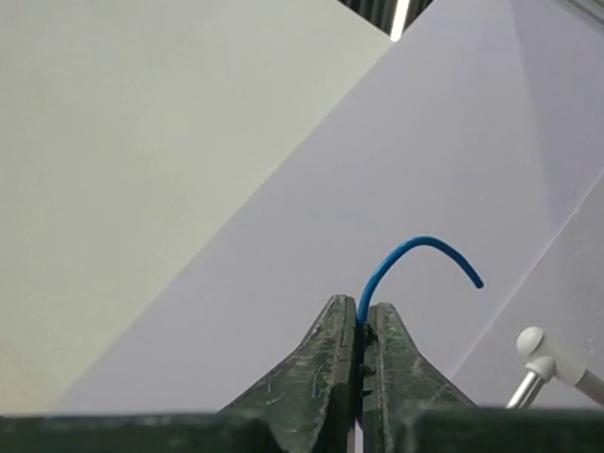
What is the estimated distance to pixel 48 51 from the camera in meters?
1.087

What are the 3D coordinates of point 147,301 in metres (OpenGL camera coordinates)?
(-0.213, -0.105, -0.926)

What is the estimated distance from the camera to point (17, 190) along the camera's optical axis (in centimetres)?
99.6

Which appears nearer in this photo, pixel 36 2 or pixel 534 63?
pixel 534 63

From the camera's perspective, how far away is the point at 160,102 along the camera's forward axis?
41.20 inches

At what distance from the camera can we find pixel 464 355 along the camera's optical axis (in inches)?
32.14

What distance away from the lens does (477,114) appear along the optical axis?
3.104 feet

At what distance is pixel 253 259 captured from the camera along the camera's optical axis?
0.883 meters

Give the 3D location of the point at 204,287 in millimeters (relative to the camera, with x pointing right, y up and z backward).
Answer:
(-127, -82, -872)

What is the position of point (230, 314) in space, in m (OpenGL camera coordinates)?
(-0.090, -0.116, -0.857)

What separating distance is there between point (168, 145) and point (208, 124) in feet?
0.229

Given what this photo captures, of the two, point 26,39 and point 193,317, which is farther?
point 26,39

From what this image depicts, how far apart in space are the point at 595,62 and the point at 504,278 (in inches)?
15.38

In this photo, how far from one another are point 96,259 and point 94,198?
3.81 inches

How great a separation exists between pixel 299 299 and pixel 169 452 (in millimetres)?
831

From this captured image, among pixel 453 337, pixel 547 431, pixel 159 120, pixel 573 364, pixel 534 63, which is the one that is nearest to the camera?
pixel 547 431

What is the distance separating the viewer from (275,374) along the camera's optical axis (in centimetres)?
9.5

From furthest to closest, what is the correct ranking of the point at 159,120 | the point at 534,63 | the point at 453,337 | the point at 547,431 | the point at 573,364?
the point at 159,120, the point at 534,63, the point at 453,337, the point at 573,364, the point at 547,431

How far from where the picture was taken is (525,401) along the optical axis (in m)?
0.559

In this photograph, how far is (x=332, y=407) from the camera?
0.085m

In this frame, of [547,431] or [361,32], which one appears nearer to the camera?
[547,431]

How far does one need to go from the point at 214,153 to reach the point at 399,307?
0.379m

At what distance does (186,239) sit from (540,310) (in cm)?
50.8
